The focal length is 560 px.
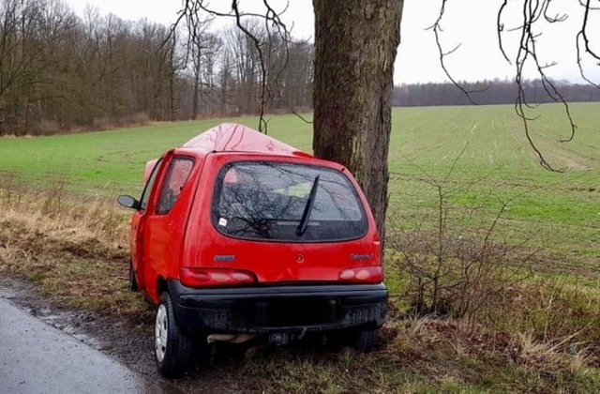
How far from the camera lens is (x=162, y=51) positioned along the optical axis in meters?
6.92

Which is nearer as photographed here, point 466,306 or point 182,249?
point 182,249

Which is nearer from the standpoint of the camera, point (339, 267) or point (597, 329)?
point (339, 267)

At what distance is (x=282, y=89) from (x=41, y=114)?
54.7m

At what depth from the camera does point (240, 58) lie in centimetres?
3070

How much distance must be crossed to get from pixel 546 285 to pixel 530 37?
3031 mm

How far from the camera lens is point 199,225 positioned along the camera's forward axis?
12.2ft

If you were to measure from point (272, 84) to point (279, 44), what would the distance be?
520 millimetres

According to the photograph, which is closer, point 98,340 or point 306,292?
point 306,292

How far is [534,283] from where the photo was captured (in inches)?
274

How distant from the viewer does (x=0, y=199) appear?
39.5ft

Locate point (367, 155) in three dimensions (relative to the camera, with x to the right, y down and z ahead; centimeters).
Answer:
(64, -39, 529)

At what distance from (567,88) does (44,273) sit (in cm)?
619

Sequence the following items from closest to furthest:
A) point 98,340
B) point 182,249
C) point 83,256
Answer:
point 182,249
point 98,340
point 83,256

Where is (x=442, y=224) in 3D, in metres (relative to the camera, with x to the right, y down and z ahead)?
(1.45, 0.28, 5.72)

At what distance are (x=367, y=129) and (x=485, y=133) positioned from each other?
166 ft

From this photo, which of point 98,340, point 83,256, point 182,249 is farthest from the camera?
point 83,256

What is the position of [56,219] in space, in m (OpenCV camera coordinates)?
(-4.21, 0.40, 9.73)

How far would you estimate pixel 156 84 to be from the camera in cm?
930

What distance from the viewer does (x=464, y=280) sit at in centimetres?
542

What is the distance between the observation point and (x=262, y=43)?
652cm

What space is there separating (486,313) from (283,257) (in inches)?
105

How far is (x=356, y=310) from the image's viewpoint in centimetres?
396
